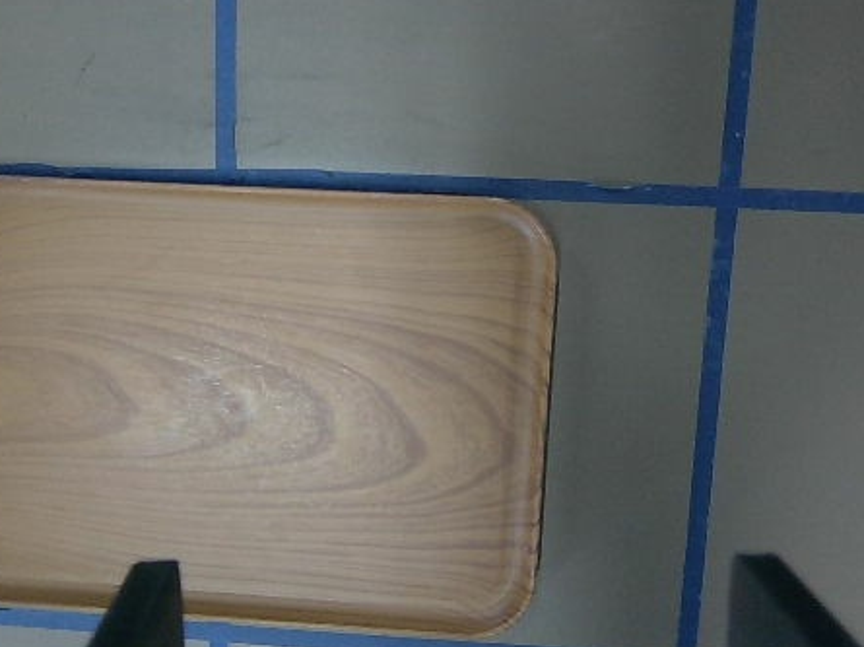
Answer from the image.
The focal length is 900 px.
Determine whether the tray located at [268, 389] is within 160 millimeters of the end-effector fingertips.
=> No
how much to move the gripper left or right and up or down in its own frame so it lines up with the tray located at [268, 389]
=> Left: 71 millimeters, then down: 43 millimeters
